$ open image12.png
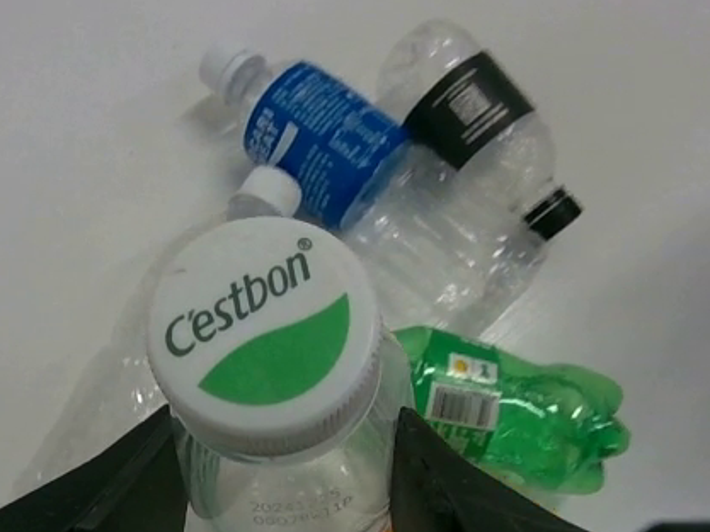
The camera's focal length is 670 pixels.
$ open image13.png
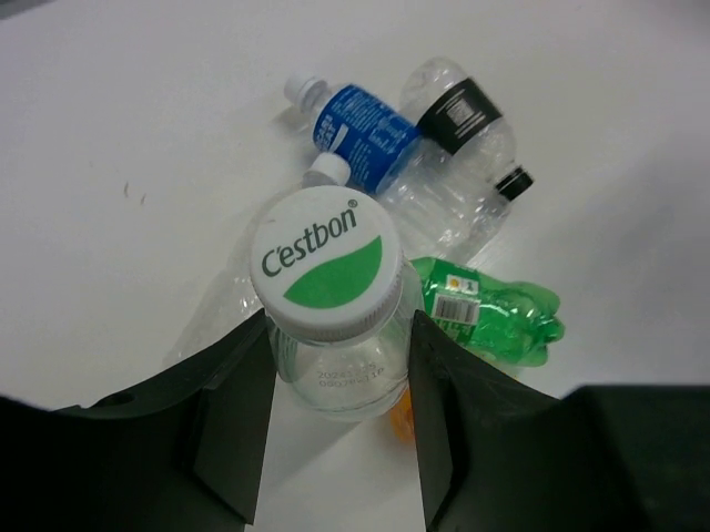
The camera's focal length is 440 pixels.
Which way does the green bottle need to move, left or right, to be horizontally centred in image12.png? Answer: left
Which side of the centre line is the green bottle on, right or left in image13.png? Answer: right
